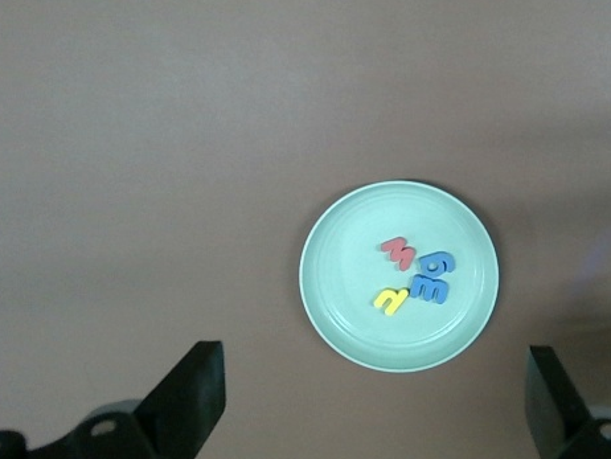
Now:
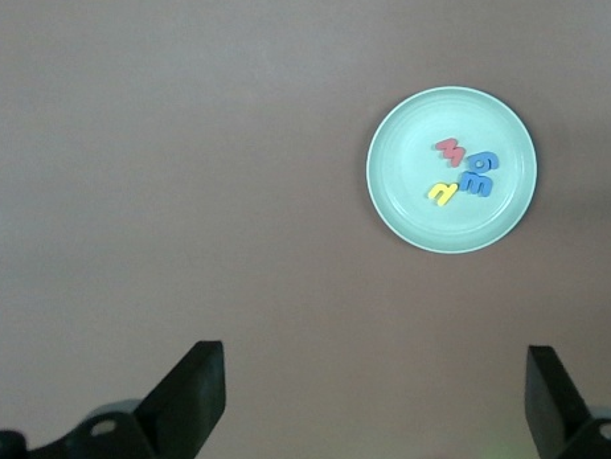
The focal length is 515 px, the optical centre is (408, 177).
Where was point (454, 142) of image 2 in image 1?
[402, 241]
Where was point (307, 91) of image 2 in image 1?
[228, 185]
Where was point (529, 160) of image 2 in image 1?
[490, 261]
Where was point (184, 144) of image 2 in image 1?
[81, 249]
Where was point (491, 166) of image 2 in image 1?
[446, 268]
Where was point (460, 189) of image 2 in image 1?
[411, 296]
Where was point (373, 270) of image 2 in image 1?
[312, 390]
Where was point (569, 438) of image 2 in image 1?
on the gripper
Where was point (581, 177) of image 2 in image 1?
[550, 277]
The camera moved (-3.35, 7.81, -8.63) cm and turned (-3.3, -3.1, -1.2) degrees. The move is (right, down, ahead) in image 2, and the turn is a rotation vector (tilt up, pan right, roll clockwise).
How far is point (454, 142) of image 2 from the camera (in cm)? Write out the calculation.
In image 1: (402, 241)
Lens distortion: small
Corrected for the turn = (402, 241) rotated by (3.3, 3.1, 1.2) degrees = (429, 211)
Disparity in y = 211 - 142 = 69 px
Pixels from centre = 211 - 177 = 34 px
Depth = (focal length × move down - pixels from centre × move ahead) / disparity = (515 × 7.81 - 34 × (-8.63)) / 69 = (4022.15 - (-293.42)) / 69 = 4315.57 / 69 = 62.5 cm
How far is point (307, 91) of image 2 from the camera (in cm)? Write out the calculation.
In image 1: (228, 185)
Lens distortion: small
Corrected for the turn = (228, 185) rotated by (3.3, 3.1, 1.2) degrees = (259, 152)
Disparity in y = 152 - 91 = 61 px
Pixels from centre = 152 - 177 = -25 px
Depth = (focal length × move down - pixels from centre × move ahead) / disparity = (515 × 7.81 - (-25) × (-8.63)) / 61 = (4022.15 - 215.75) / 61 = 3806.4 / 61 = 62.4 cm
